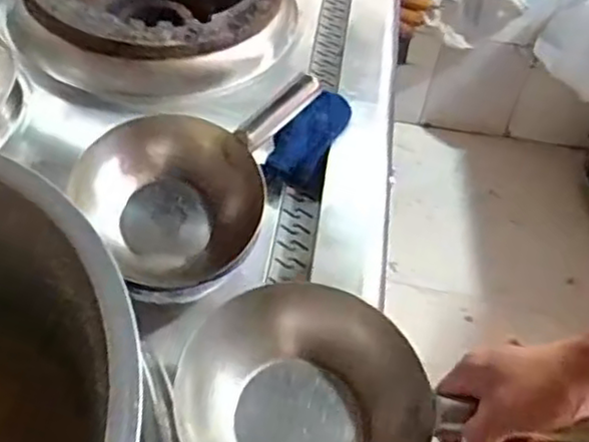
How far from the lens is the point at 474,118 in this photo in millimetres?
2138

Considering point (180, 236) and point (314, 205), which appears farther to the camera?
point (314, 205)

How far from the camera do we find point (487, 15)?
1808 mm

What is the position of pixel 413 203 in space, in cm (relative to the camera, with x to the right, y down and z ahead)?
(32.3, -5.4, 193.9)

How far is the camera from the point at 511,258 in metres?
1.83

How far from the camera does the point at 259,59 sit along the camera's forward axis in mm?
1066

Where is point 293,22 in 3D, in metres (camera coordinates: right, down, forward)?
(-0.001, -0.357, 1.199)

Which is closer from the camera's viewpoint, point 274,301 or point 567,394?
point 567,394

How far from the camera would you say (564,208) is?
1960mm

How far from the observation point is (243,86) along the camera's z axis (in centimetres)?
101.0

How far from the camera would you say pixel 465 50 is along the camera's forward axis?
1.90 m

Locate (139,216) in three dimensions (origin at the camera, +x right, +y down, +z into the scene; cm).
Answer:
(-17.1, -0.5, 74.8)

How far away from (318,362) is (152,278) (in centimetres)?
18.3

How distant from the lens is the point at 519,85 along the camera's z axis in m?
2.05

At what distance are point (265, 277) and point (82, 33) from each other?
0.44 m

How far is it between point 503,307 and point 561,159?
632 mm

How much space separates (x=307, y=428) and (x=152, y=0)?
2.710 ft

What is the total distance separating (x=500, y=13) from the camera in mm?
1799

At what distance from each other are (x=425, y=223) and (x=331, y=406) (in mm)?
1303

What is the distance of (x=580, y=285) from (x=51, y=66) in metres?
1.37

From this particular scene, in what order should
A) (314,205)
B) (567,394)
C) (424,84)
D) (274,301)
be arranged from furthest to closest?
(424,84), (314,205), (274,301), (567,394)

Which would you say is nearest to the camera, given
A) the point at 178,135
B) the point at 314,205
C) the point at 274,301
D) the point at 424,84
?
the point at 274,301

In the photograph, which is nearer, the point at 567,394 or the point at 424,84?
the point at 567,394
